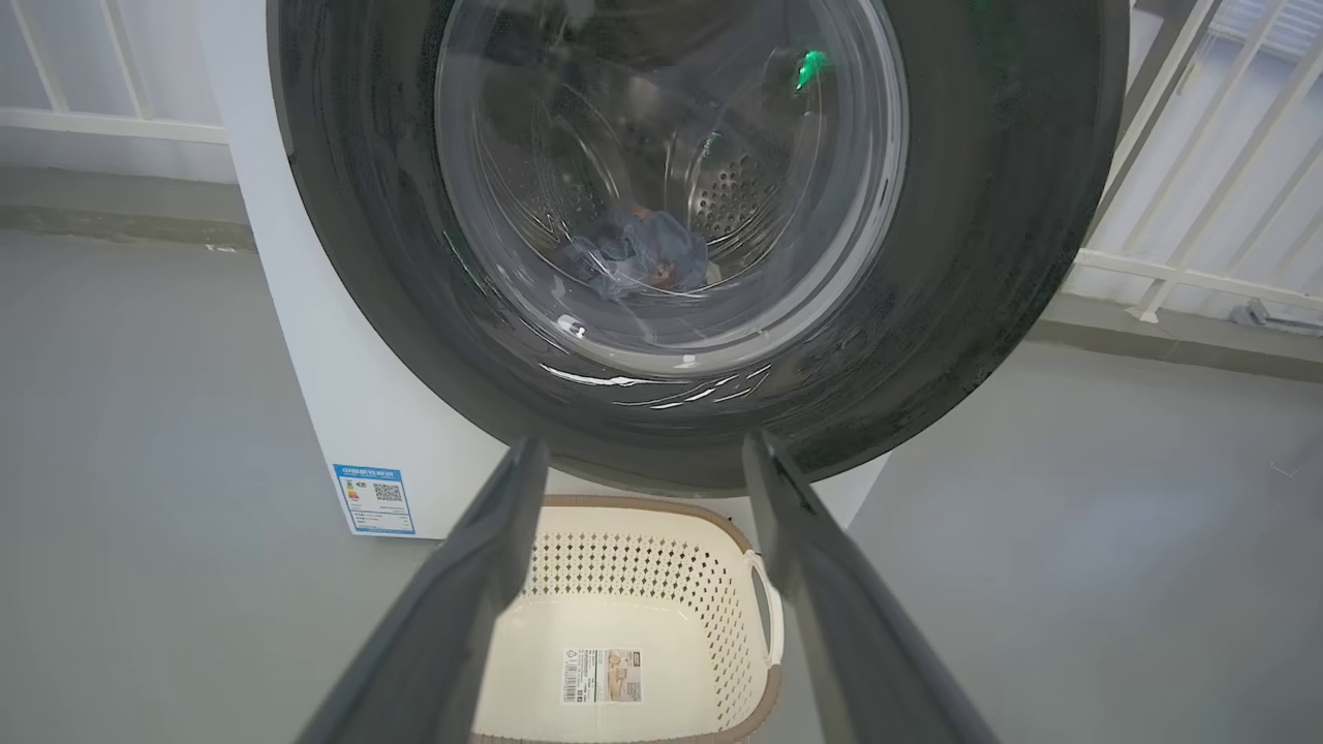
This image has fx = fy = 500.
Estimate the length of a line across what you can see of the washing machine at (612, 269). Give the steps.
Real size: about 54.7 cm
Endpoints: (264, 269), (1067, 269)
Size in pixels = 1067 - 264 = 803 px
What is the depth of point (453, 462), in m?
0.50
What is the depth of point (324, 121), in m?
0.30
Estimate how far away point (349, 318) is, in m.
0.41
